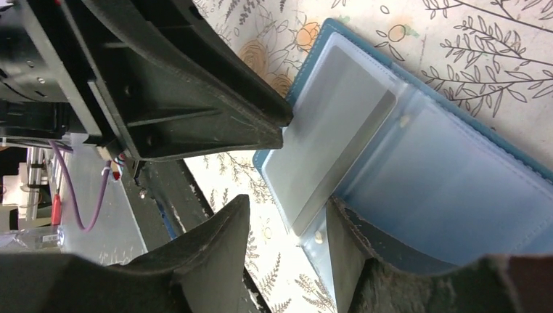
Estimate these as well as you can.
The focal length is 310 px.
pixel x=439, y=216 camera range	121mm
pixel x=234, y=30 → pixel x=363, y=224 length	194mm
point-to-point distance pixel x=439, y=216–pixel x=490, y=196	20mm
